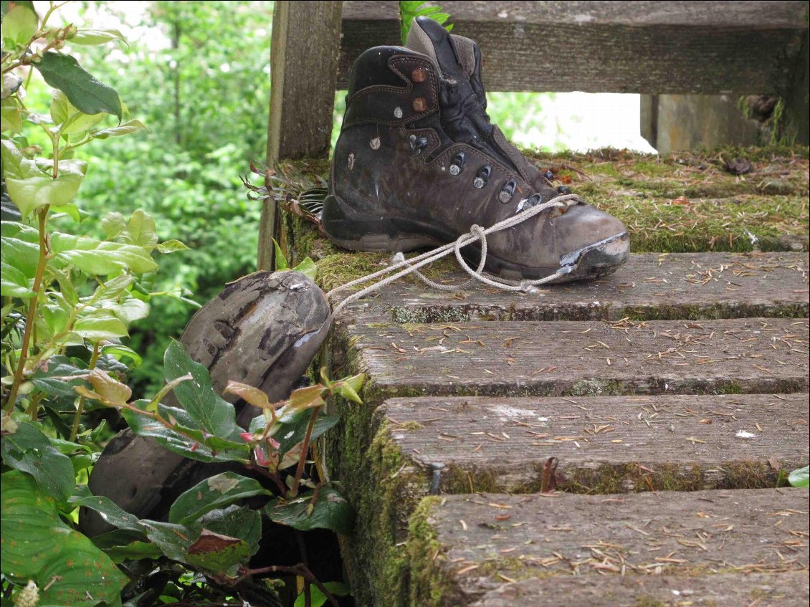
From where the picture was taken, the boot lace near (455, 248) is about 1.2 m away.
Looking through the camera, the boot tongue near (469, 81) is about 1.2 m away.
